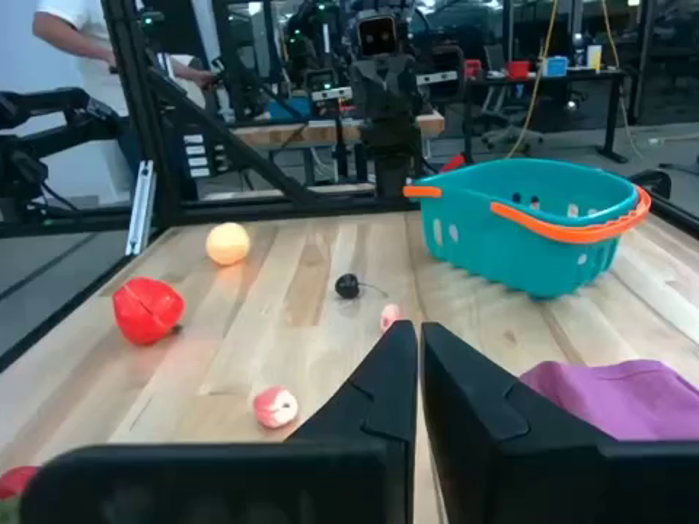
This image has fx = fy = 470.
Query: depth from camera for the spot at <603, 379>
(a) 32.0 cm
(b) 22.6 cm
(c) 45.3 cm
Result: a
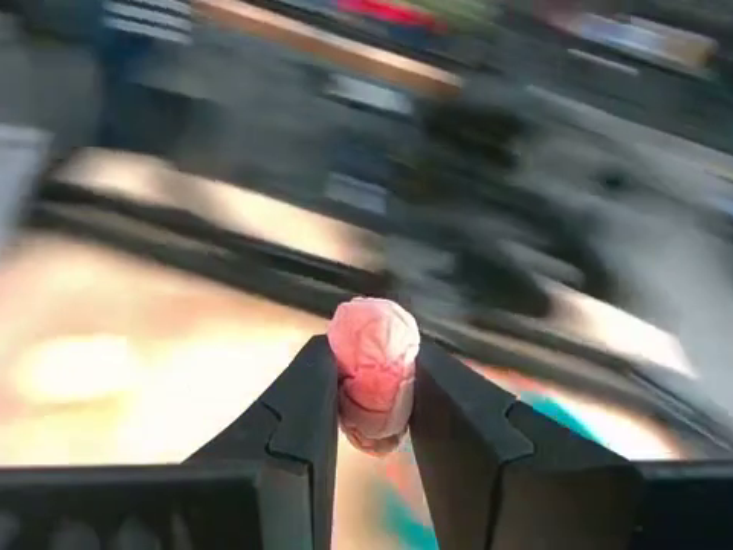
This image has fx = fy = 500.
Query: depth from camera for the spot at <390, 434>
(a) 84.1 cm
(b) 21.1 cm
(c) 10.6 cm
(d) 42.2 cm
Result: c
